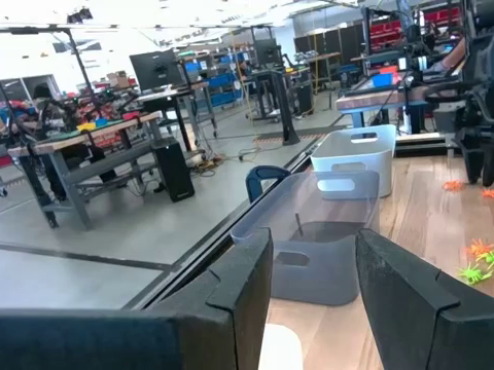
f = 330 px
Question: In the approach direction, what's the distance between the fingertips and the green spider @ 471,272?
(1) 37.9 cm (2) 20.4 cm
Answer: 2

Question: Is the white bin @ 341,157 within a radius of 92 cm around the gripper fingertips?
(1) Yes (2) No
Answer: 1

Question: The green spider @ 471,272 — left of the gripper or not?
(1) No (2) Yes
Answer: 1

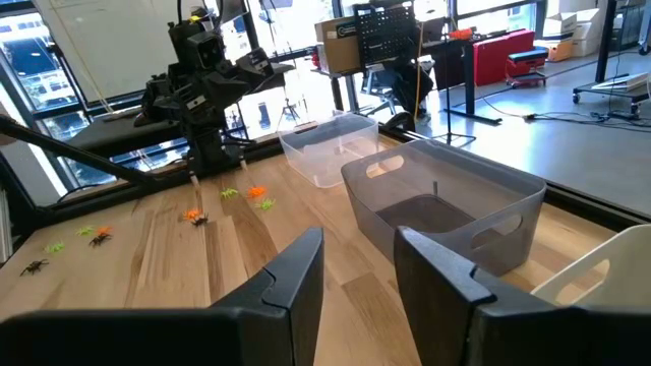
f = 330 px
Question: In the approach direction, what's the distance between the fingertips and the white bin @ 623,291?
(1) 10.2 cm (2) 6.6 cm
Answer: 1

Question: The white bin @ 623,291 — left of the gripper or not?
(1) No (2) Yes
Answer: 1

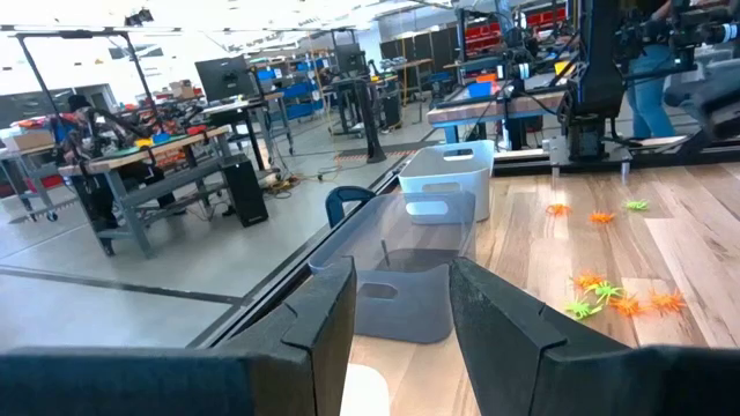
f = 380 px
Question: In the approach direction, what's the distance between the fingertips and the green spider @ 605,290?
(1) 15.5 cm (2) 22.1 cm
Answer: 2

Question: The green spider @ 605,290 — left of the gripper or not?
(1) No (2) Yes
Answer: 1

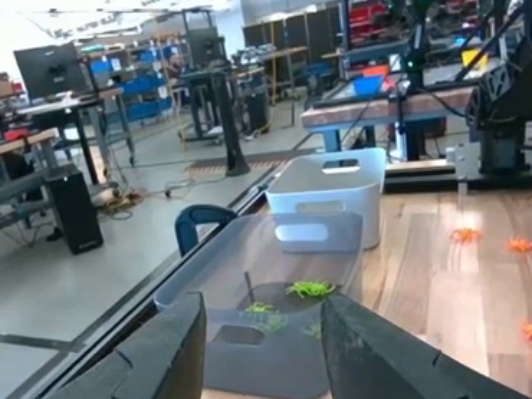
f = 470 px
Question: In the approach direction, what's the distance between the fingertips and the green spider @ 306,289?
(1) 34.1 cm (2) 16.1 cm (3) 11.1 cm (4) 23.4 cm
Answer: 1

Question: The green spider @ 306,289 — left of the gripper or not?
(1) Yes (2) No
Answer: 2

